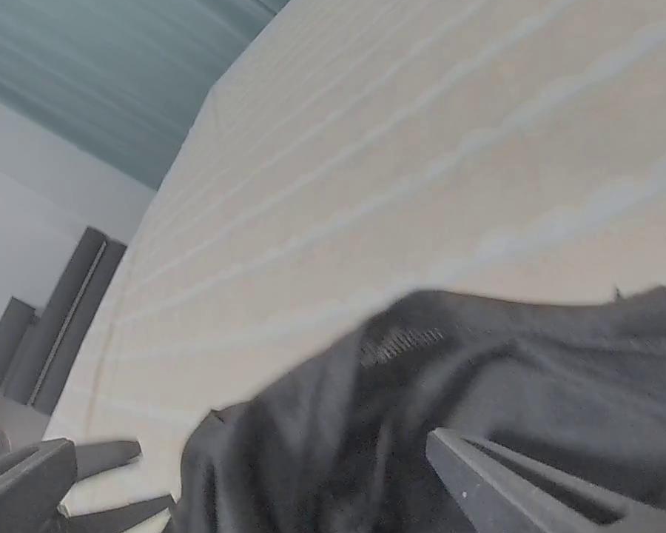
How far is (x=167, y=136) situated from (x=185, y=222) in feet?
5.304

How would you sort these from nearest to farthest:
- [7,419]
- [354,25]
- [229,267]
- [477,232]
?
1. [477,232]
2. [229,267]
3. [354,25]
4. [7,419]

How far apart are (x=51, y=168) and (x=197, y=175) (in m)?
1.960

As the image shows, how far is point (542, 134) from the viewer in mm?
189

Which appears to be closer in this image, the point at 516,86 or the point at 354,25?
the point at 516,86

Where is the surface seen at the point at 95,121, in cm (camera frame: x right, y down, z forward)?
(-137.1, -86.7, 188.2)

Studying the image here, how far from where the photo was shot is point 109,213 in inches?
87.02

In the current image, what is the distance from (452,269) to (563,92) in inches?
4.52

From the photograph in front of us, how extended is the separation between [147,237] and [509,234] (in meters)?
0.852

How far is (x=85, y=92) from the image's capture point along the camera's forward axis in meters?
1.695

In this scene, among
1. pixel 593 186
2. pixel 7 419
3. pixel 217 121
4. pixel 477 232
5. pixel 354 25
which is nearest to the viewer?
pixel 593 186

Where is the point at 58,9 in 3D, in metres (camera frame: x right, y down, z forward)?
(-1.225, -1.223, 1.262)

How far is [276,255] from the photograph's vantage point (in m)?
0.342

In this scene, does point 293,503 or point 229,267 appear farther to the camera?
point 229,267

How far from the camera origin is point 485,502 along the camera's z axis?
0.252 feet

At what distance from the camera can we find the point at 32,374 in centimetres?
169.7

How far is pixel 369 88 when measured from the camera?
358 millimetres

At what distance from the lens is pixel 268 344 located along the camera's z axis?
28.3cm

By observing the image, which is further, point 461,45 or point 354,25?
point 354,25

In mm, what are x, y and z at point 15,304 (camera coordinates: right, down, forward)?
(-1837, 247, 1745)

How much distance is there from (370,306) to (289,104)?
1.286 feet

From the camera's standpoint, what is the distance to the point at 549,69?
0.201 m

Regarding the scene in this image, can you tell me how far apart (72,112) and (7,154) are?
20.73 inches
